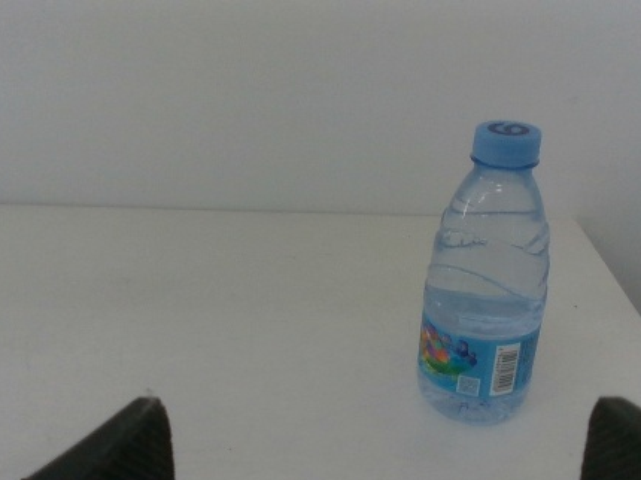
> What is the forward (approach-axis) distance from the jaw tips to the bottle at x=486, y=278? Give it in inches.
8.5 in
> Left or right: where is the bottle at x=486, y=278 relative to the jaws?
Right
